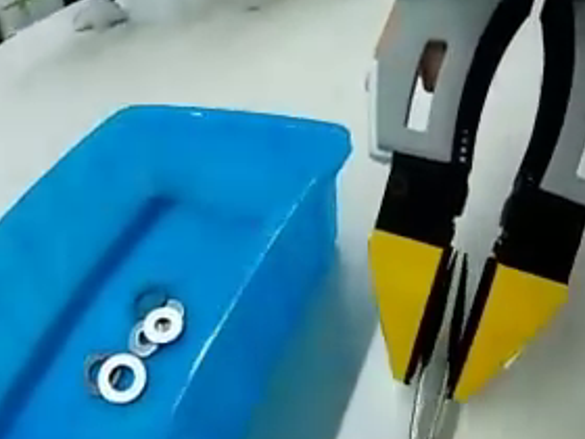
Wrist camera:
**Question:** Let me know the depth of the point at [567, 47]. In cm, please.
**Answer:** approx. 9.9 centimetres

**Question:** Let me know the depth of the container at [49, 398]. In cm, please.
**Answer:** approx. 14.7 centimetres

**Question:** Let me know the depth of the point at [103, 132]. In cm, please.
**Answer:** approx. 19.3 centimetres

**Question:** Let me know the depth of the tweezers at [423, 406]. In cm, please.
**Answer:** approx. 12.9 centimetres

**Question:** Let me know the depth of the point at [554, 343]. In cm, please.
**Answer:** approx. 13.8 centimetres

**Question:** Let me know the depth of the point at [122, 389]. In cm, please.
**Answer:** approx. 14.5 centimetres

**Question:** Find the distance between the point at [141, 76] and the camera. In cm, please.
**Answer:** approx. 38.7 centimetres

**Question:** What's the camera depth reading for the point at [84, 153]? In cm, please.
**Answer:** approx. 18.5 centimetres

